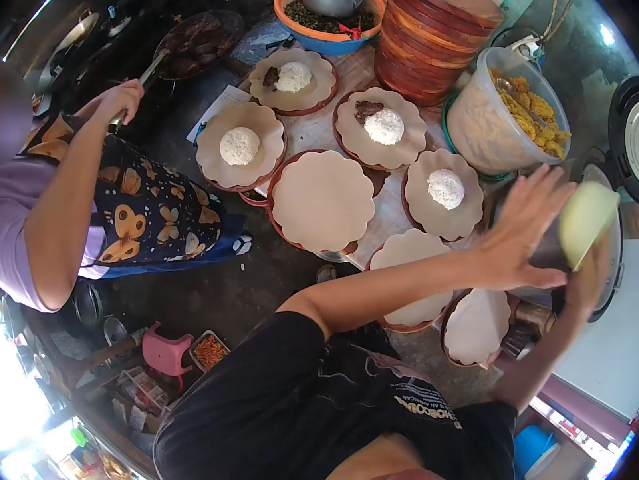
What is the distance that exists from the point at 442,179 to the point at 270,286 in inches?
43.88

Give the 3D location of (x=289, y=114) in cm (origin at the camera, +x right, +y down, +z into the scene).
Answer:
(-7.6, -33.2, 58.6)

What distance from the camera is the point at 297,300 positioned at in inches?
11.66

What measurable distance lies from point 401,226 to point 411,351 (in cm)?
109.2

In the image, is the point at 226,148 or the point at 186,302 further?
the point at 186,302

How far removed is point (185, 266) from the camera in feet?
2.821

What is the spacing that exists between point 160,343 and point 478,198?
176.6cm

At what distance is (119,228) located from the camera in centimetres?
41.1

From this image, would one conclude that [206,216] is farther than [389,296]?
Yes

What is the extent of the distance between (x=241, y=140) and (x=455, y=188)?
545 mm

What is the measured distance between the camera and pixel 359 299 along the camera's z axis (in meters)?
0.275

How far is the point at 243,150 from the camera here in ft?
1.807

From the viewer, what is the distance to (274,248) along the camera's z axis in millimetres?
1354

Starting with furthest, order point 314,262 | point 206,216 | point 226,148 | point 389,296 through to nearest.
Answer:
point 314,262 → point 206,216 → point 226,148 → point 389,296

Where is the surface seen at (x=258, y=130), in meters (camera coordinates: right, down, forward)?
(-0.157, -0.289, 0.585)

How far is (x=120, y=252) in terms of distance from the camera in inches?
17.07

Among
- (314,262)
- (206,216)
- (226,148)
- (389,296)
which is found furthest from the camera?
(314,262)

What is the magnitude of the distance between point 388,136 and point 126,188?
632mm

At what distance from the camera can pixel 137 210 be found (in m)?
0.454

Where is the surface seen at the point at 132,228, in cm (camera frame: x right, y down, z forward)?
(-43.0, -2.9, 44.9)

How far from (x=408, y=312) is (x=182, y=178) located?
81.2cm

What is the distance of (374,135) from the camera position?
58.0 centimetres

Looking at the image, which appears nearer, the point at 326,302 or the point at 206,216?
the point at 326,302
